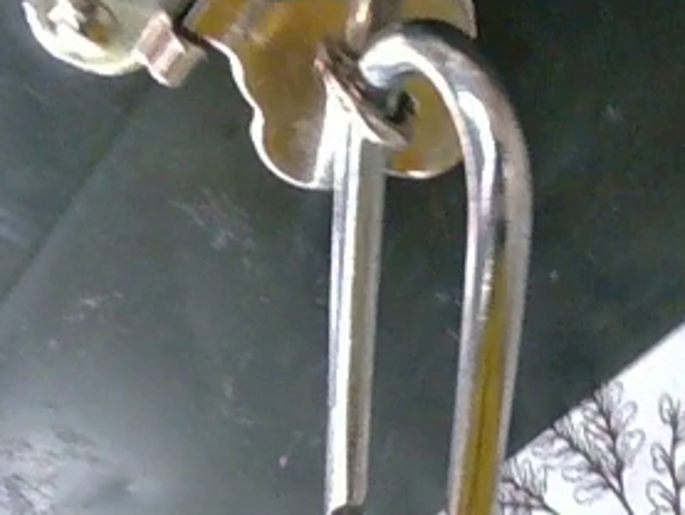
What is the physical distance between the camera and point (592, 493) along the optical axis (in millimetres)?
118

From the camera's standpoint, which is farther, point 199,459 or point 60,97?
point 199,459

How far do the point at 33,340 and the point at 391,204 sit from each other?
0.144 ft

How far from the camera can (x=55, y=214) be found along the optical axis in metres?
0.097

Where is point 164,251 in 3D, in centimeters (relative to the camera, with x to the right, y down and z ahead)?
(-1.8, 0.0, 10.1)

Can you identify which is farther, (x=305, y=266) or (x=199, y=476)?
(x=199, y=476)

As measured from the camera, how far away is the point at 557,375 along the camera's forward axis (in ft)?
0.400

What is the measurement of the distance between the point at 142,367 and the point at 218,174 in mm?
30

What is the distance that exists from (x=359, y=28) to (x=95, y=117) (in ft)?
0.087

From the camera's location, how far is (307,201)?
96 millimetres

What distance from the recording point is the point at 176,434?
4.76 inches

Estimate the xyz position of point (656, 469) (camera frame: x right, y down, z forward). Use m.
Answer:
(0.038, 0.025, 0.112)

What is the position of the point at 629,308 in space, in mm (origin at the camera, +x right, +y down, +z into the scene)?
(35, 6, 114)

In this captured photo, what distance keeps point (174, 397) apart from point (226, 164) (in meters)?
0.035

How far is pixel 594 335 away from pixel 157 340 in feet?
0.171

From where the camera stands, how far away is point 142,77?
0.087 m

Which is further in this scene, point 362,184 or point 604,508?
point 604,508

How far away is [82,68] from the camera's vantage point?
0.083 metres

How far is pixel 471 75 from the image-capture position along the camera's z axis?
2.70 inches

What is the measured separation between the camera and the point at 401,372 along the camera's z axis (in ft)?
0.376

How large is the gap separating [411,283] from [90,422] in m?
0.044
